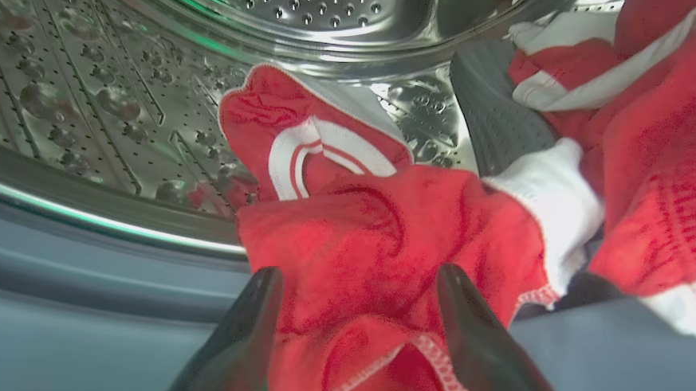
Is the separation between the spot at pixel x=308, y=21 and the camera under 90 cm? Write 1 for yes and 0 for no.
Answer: 1
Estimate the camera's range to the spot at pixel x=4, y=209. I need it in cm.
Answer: Approx. 14.2 cm.
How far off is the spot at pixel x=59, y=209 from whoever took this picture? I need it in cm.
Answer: Approx. 15.5 cm.
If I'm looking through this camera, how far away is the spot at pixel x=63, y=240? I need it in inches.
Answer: Approx. 5.8 in.
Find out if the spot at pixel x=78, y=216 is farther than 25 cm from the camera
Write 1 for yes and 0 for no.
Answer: 0
